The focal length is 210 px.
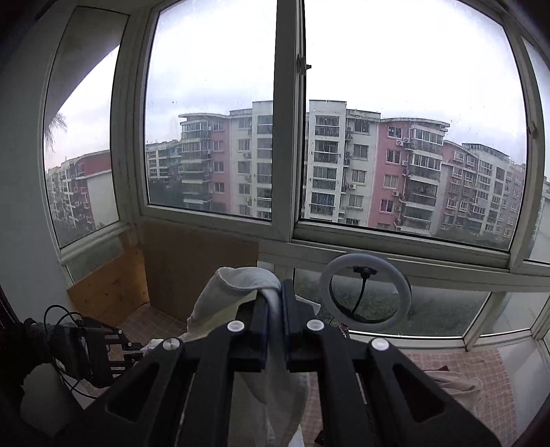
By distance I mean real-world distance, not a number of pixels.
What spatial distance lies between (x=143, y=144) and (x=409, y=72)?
1009 mm

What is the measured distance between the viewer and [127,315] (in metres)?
0.775

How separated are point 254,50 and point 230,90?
157mm

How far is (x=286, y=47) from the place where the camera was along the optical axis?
1.393ft

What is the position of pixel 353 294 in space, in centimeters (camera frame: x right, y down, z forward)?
(23.9, 19.8, 59.3)

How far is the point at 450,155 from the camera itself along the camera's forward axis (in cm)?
43.4

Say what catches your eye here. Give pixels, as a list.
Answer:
- wide window (378, 138)

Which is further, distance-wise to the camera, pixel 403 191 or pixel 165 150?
pixel 165 150

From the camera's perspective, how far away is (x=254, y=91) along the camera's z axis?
1.748ft

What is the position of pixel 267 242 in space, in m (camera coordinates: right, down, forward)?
(-0.025, 0.041, 0.662)

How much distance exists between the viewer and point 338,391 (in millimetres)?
49

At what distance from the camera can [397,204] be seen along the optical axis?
54.4 cm

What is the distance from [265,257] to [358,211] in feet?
1.069

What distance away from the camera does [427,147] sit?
17.92 inches

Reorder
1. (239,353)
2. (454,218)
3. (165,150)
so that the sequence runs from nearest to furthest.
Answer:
(239,353)
(454,218)
(165,150)

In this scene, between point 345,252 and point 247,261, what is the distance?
30.9cm

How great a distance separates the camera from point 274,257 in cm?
67.2

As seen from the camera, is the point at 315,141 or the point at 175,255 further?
the point at 175,255
